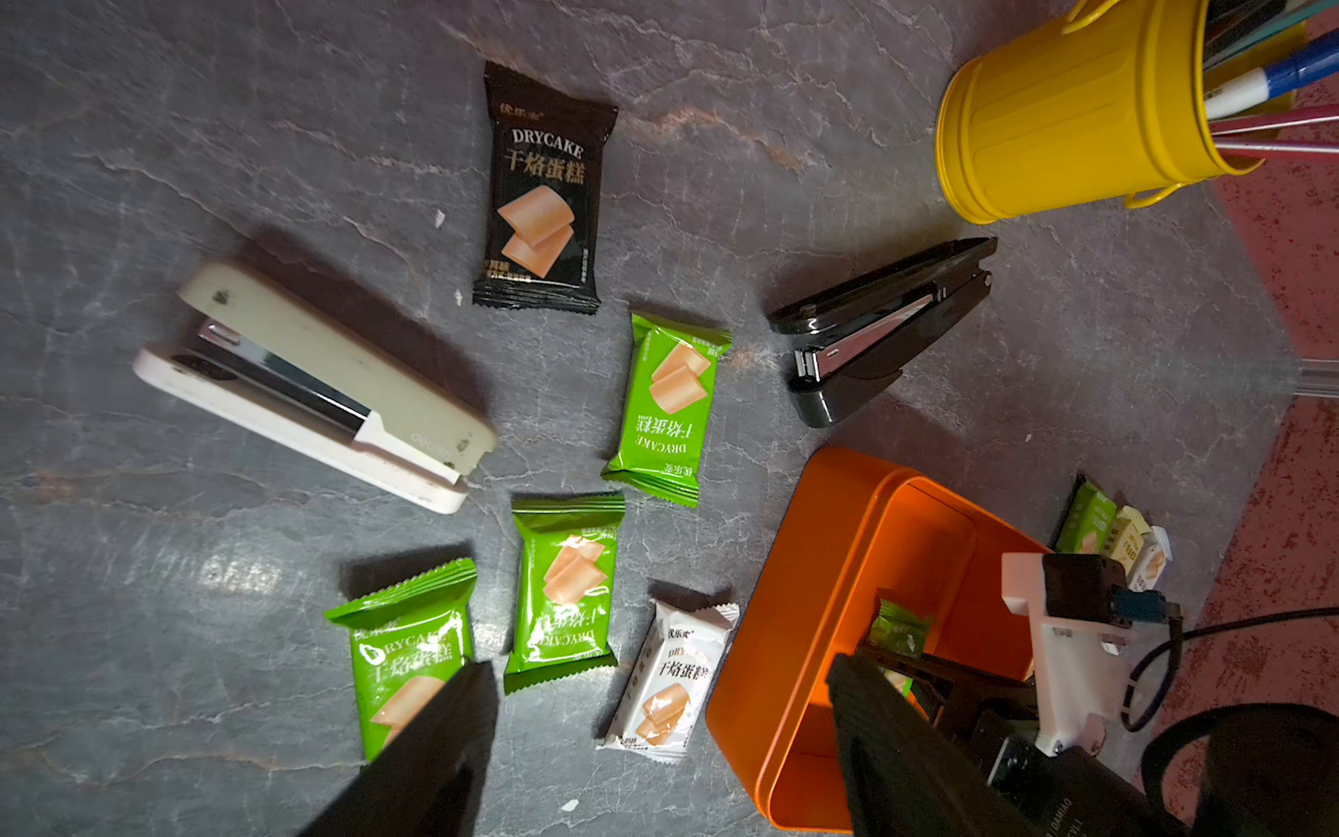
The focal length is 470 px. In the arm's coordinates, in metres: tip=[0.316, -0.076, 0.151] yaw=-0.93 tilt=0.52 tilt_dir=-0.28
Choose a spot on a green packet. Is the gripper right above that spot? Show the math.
Green packet: at (569, 527)
Where the gripper would land: (542, 484)
Gap right in the picture ≈ 0.009 m
Gap up in the picture ≈ -0.017 m
Picture right, in the arm's axes = (cos(yaw), sin(yaw)) = (cos(-0.93), sin(-0.93)) = (0.598, -0.802)
Picture up, in the arm's axes = (-sin(yaw), cos(yaw)) = (0.802, 0.598)
Move = gap right * picture right + gap up * picture up = 0.009 * (0.598, -0.802) + (-0.017) * (0.802, 0.598) = (-0.008, -0.017) m
New position = tip + move = (0.316, -0.076) + (-0.008, -0.017) = (0.308, -0.093) m
Distance to move = sqrt((-0.008)^2 + (-0.017)^2) = 0.019 m
Lined up (within 0.02 m)? 0.019 < 0.02, so yes
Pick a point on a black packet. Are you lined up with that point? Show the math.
Black packet: at (551, 129)
Where the gripper would land: (542, 484)
Gap right in the picture ≈ 0.007 m
Gap up in the picture ≈ 0.140 m
Picture right, in the arm's axes = (cos(yaw), sin(yaw)) = (cos(-0.93), sin(-0.93)) = (0.598, -0.802)
Picture up, in the arm's axes = (-sin(yaw), cos(yaw)) = (0.802, 0.598)
Move = gap right * picture right + gap up * picture up = 0.007 * (0.598, -0.802) + 0.140 * (0.802, 0.598) = (0.116, 0.078) m
New position = tip + move = (0.316, -0.076) + (0.116, 0.078) = (0.432, 0.002) m
Distance to move = sqrt(0.116^2 + 0.078^2) = 0.140 m
Lined up (within 0.02 m)? 0.140 >= 0.02, so no
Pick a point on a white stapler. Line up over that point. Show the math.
White stapler: at (276, 370)
Where the gripper would land: (542, 484)
Gap right in the picture ≈ -0.089 m
Gap up in the picture ≈ 0.055 m
Picture right, in the arm's axes = (cos(yaw), sin(yaw)) = (cos(-0.93), sin(-0.93)) = (0.598, -0.802)
Picture up, in the arm's axes = (-sin(yaw), cos(yaw)) = (0.802, 0.598)
Move = gap right * picture right + gap up * picture up = -0.089 * (0.598, -0.802) + 0.055 * (0.802, 0.598) = (-0.009, 0.104) m
New position = tip + move = (0.316, -0.076) + (-0.009, 0.104) = (0.307, 0.028) m
Distance to move = sqrt((-0.009)^2 + 0.104^2) = 0.104 m
Lined up before moving (within 0.02 m)? 0.104 >= 0.02, so no
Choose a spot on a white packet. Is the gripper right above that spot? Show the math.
White packet: at (681, 655)
Where the gripper would land: (542, 484)
Gap right in the picture ≈ 0.066 m
Gap up in the picture ≈ -0.093 m
Picture right, in the arm's axes = (cos(yaw), sin(yaw)) = (cos(-0.93), sin(-0.93)) = (0.598, -0.802)
Picture up, in the arm's axes = (-sin(yaw), cos(yaw)) = (0.802, 0.598)
Move = gap right * picture right + gap up * picture up = 0.066 * (0.598, -0.802) + (-0.093) * (0.802, 0.598) = (-0.035, -0.109) m
New position = tip + move = (0.316, -0.076) + (-0.035, -0.109) = (0.281, -0.185) m
Distance to move = sqrt((-0.035)^2 + (-0.109)^2) = 0.114 m
Lined up (within 0.02 m)? 0.114 >= 0.02, so no
